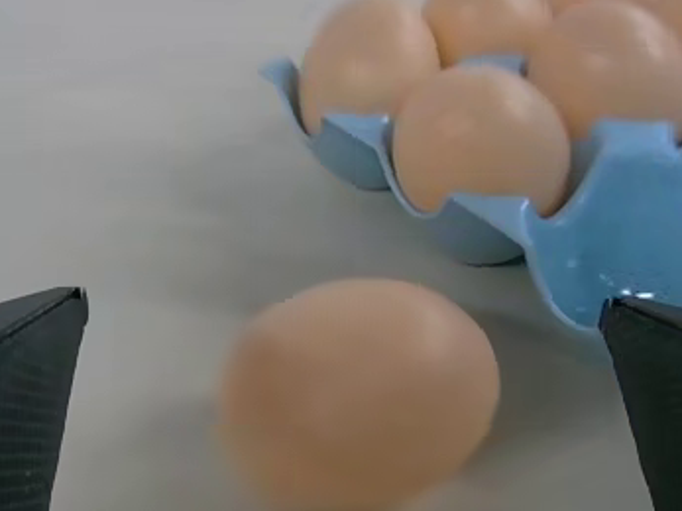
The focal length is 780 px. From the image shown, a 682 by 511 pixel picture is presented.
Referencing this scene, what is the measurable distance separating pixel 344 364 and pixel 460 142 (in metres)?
0.076

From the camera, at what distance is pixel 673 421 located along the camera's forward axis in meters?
0.088

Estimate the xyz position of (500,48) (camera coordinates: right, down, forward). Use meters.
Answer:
(0.046, -0.060, 0.228)

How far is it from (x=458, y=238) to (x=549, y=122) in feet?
0.114

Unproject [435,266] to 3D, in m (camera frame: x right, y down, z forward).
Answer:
(0.026, 0.003, 0.219)

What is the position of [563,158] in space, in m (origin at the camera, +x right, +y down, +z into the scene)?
(0.053, -0.023, 0.190)

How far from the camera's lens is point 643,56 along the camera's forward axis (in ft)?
0.668

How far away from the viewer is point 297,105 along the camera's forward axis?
0.235 m

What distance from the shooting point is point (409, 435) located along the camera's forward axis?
0.129 metres

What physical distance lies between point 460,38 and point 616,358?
0.150m

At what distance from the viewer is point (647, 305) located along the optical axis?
0.100m

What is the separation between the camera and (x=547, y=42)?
0.698ft

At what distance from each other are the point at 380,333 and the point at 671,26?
5.99 inches

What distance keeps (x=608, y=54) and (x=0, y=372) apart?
17.8 centimetres

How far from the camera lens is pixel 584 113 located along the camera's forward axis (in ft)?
0.669

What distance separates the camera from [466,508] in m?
0.147

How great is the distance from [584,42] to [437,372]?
11.8cm

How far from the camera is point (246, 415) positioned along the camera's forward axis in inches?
5.08
